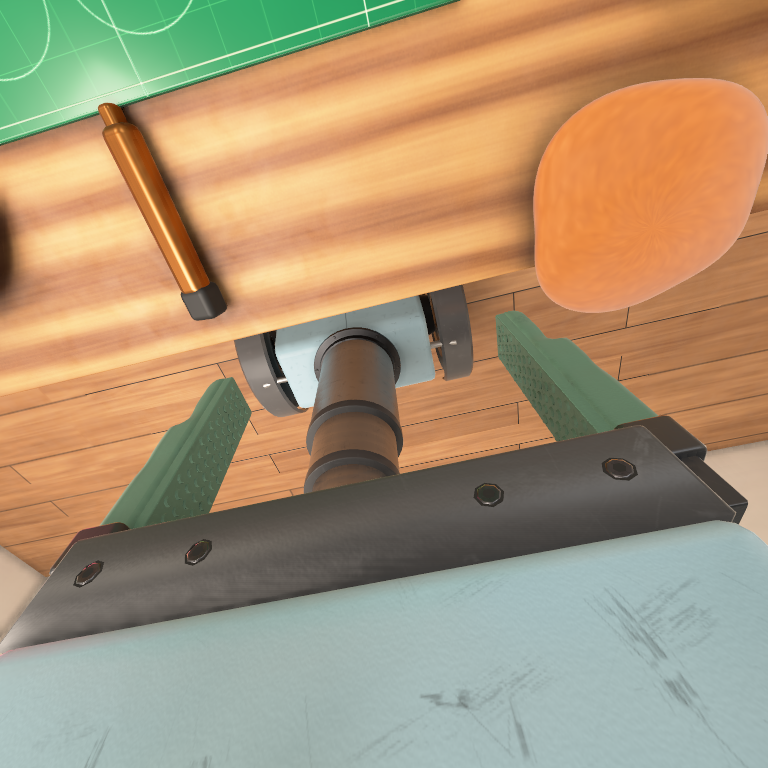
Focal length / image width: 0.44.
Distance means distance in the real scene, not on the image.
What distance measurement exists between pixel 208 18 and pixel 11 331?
338mm

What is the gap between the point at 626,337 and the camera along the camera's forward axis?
4.041ft

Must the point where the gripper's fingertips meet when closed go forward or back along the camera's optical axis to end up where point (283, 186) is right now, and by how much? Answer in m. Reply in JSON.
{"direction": "forward", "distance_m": 0.145}

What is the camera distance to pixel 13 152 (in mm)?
277

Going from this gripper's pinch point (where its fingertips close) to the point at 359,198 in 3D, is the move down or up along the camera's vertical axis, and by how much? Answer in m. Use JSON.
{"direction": "up", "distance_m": 0.150}

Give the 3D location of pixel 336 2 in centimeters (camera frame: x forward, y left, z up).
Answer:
(23.5, 3.1, 25.0)

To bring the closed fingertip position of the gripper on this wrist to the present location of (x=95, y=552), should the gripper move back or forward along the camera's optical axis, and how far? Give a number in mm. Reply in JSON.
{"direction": "back", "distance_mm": 85}

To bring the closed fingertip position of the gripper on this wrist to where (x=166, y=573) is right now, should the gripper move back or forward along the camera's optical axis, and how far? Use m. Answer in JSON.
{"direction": "back", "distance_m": 0.093}

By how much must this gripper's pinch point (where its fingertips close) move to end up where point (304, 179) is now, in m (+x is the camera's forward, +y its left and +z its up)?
(0.143, 0.058, 0.161)

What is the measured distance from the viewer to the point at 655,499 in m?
0.051

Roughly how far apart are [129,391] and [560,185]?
1.439 m

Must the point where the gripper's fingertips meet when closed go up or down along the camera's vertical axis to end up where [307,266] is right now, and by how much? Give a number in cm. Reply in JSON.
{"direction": "up", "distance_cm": 10.2}

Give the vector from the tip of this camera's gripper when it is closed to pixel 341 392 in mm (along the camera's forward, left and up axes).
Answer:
(447, 64, -22)

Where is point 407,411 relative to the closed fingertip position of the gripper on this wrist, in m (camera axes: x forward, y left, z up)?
(1.212, -0.097, -0.112)

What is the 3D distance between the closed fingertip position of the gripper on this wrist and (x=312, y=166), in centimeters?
22.4

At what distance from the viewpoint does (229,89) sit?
0.263m

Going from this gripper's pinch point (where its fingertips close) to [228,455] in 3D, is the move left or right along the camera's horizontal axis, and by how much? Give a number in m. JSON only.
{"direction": "left", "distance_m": 0.051}

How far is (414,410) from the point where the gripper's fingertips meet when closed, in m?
1.222

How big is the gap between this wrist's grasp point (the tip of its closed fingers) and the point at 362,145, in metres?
0.225

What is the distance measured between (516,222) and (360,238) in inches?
5.52
